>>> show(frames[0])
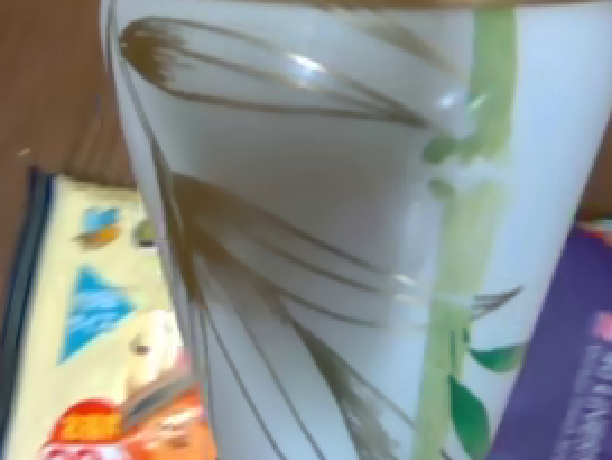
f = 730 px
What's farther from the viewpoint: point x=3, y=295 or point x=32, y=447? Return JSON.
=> {"estimate": "point x=3, y=295"}
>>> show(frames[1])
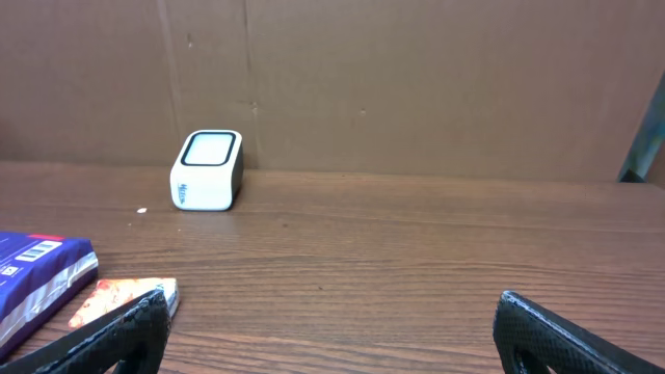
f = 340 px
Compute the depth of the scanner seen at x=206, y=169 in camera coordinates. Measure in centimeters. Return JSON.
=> {"estimate_cm": 48.8}
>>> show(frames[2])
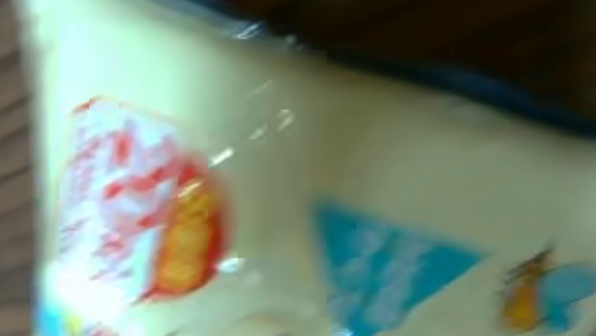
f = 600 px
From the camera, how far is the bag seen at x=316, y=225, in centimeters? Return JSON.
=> {"estimate_cm": 12.1}
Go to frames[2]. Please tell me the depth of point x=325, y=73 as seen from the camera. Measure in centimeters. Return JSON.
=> {"estimate_cm": 11.5}
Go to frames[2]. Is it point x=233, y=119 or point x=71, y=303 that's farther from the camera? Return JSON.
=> {"estimate": "point x=71, y=303"}
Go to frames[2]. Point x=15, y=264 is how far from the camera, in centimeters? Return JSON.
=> {"estimate_cm": 17.4}
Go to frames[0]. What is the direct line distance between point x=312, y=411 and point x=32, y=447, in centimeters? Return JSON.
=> {"estimate_cm": 21.1}
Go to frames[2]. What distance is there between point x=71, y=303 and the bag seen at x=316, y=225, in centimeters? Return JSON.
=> {"estimate_cm": 6.4}
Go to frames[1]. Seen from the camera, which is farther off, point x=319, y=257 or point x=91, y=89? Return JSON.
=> {"estimate": "point x=91, y=89"}
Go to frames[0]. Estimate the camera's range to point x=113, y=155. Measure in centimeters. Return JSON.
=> {"estimate_cm": 29.5}
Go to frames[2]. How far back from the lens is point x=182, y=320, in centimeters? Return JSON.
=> {"estimate_cm": 13.1}
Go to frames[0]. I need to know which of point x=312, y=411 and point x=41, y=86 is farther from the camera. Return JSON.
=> {"estimate": "point x=41, y=86"}
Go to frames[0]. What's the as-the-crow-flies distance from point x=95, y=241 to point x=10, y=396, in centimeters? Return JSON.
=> {"estimate_cm": 6.0}
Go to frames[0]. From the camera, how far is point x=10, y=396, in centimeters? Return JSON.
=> {"estimate_cm": 26.3}
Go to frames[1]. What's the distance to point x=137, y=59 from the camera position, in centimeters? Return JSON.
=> {"estimate_cm": 58.1}
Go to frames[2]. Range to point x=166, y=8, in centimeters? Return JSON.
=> {"estimate_cm": 11.8}
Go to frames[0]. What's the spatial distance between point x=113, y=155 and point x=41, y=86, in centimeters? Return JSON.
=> {"estimate_cm": 4.5}
